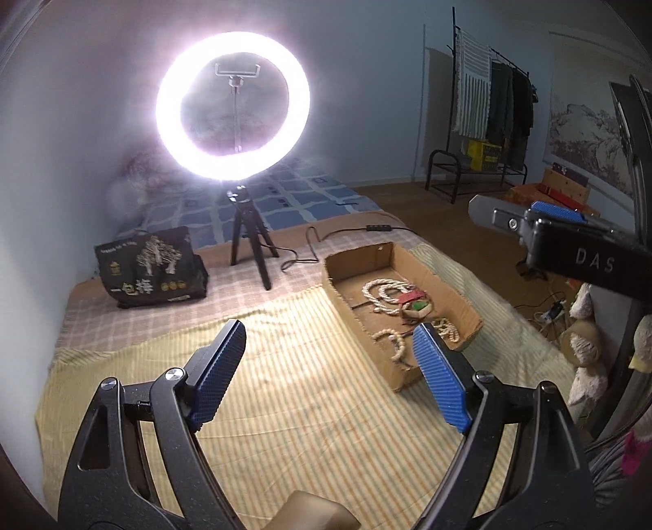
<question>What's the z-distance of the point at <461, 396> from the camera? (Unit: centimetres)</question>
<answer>Maybe 6.7 centimetres.</answer>
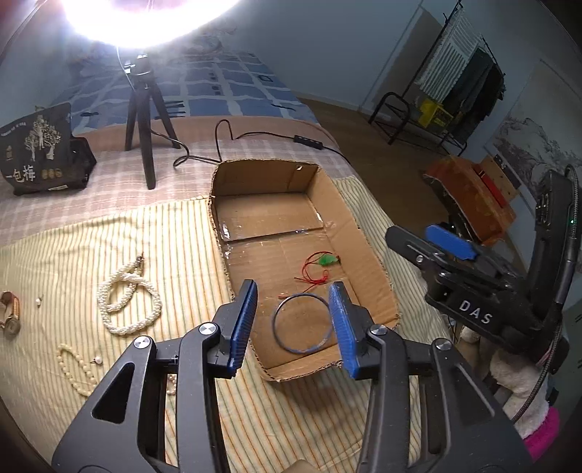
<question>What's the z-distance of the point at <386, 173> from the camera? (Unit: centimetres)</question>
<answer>Maybe 129.8 centimetres.</answer>
